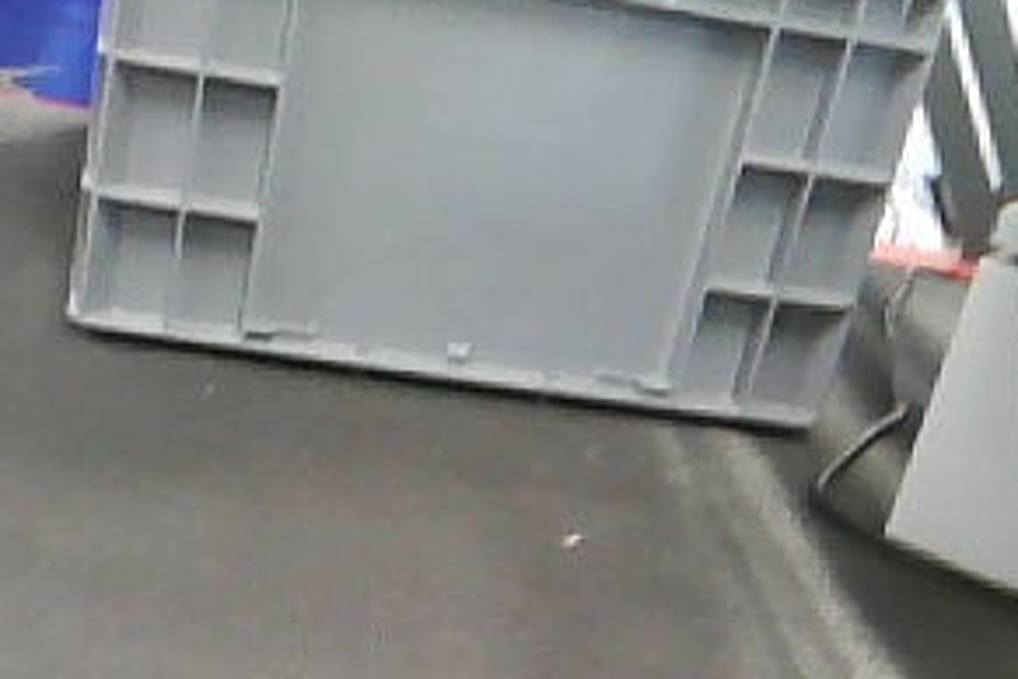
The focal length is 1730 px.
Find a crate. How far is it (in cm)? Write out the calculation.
Pixel: (536, 78)
Edge pixels: (105, 5), (913, 107)
Size in pixels = sqrt((913 - 105)**2 + (107 - 5)**2) = 814 px
Actual size ~ 40.6 cm
Depth = focal length * actual size / size in pixels = 1730 * 40.6 / 814 = 86.3 cm
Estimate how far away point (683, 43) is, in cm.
86.6
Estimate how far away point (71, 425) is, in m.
0.776
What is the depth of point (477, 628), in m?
0.648
